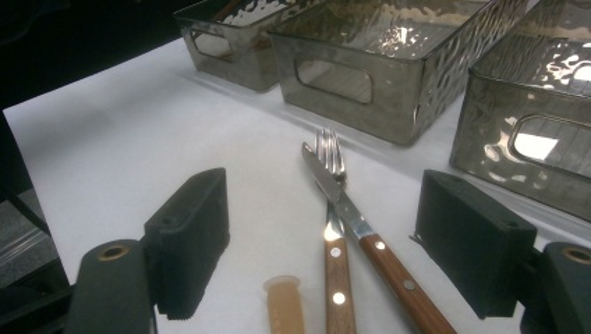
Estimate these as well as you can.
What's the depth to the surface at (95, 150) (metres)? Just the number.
0.322
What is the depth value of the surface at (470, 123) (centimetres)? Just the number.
19.2
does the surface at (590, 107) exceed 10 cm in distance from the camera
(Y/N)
Y
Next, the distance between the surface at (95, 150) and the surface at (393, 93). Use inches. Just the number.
12.0
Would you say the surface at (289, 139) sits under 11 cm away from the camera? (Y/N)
N
